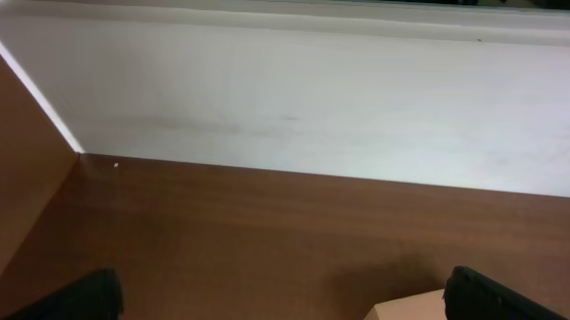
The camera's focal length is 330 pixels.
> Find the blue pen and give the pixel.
The camera can't see the blue pen from here.
> In this picture, how far from the camera is the white wall at (307, 93)? Reply in plain English.
The white wall at (307, 93) lies at roughly 61.9 centimeters from the camera.
